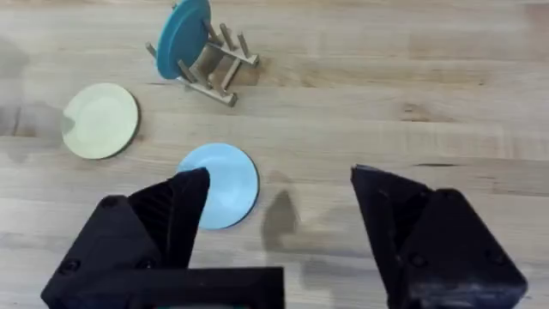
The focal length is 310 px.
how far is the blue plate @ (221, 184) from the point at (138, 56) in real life 24.3 centimeters
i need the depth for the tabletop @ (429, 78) 43.1 centimeters
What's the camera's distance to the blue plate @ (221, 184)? 41.9 centimeters
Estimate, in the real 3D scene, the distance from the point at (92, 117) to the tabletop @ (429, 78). 48.7 centimeters
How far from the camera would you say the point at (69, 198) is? 44.0 centimeters
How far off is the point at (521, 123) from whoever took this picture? 40.7 centimeters
